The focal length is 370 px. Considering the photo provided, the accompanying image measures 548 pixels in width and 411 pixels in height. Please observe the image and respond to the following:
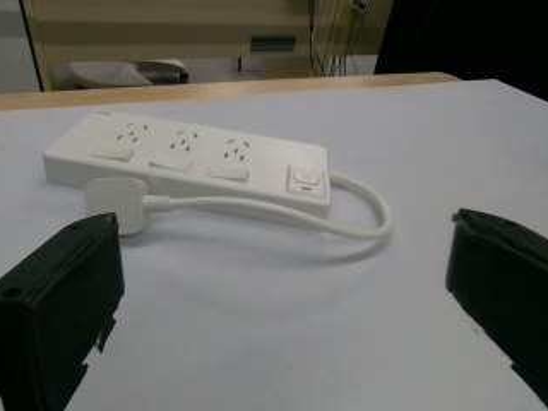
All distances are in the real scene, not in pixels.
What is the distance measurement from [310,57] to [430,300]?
5.346ft

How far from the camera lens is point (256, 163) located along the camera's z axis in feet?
0.959

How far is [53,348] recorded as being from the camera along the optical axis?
0.062m

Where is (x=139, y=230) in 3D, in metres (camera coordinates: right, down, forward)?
(-0.085, 0.016, 0.230)

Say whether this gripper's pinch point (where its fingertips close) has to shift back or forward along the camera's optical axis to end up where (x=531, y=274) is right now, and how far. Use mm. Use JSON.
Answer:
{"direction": "back", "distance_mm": 40}

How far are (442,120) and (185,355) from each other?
43.9cm

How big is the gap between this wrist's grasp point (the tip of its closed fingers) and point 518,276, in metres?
0.060

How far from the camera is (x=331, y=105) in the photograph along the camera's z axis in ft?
1.561

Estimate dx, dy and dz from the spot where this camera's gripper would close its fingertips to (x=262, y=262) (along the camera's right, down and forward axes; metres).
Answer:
(-0.008, 0.030, 0.130)

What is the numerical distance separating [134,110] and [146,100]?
7.9 cm

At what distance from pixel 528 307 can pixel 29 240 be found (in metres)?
0.253

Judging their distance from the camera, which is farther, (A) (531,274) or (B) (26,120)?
(B) (26,120)

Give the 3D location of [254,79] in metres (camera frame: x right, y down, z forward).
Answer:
(-0.124, -0.768, 2.264)

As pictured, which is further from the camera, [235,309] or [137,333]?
[235,309]

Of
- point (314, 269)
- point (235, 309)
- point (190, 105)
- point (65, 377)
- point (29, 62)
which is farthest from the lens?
point (29, 62)

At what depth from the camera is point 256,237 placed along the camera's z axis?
10.34 inches

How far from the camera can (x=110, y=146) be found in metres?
0.278

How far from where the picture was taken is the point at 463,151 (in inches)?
16.84

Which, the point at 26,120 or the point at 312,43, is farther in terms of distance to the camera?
the point at 312,43

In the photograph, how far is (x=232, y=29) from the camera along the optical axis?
1.466 metres

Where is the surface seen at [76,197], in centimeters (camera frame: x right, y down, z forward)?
(-14.6, -0.6, 26.3)

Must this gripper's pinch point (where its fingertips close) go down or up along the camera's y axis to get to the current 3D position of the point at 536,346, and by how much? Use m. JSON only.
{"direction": "down", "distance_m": 0.019}

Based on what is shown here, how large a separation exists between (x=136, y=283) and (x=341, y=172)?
0.212 metres

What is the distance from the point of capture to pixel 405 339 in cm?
21.5

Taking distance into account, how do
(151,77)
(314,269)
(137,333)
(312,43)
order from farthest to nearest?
1. (151,77)
2. (312,43)
3. (314,269)
4. (137,333)

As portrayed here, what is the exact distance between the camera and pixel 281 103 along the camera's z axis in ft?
1.495

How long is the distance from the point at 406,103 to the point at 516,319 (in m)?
0.487
